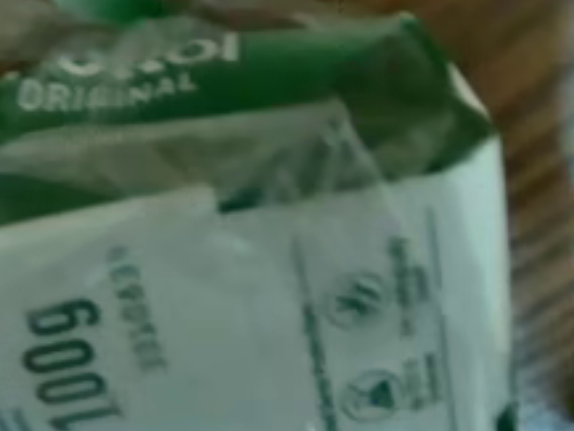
Please tell me the depth of the spot at pixel (260, 390) as seen from the camera. -> 63 mm
Say the depth of the spot at pixel (519, 125). -> 86 mm
The spot at pixel (326, 390) is how far from the camera? -> 64 mm
What's the spatial distance between the spot at pixel (260, 390) and the spot at pixel (519, 125)? -> 40 mm
how far away is the spot at pixel (249, 403) from the spot at pixel (326, 390) -> 6 mm
Depth to the spot at pixel (249, 403), please. -> 64 mm
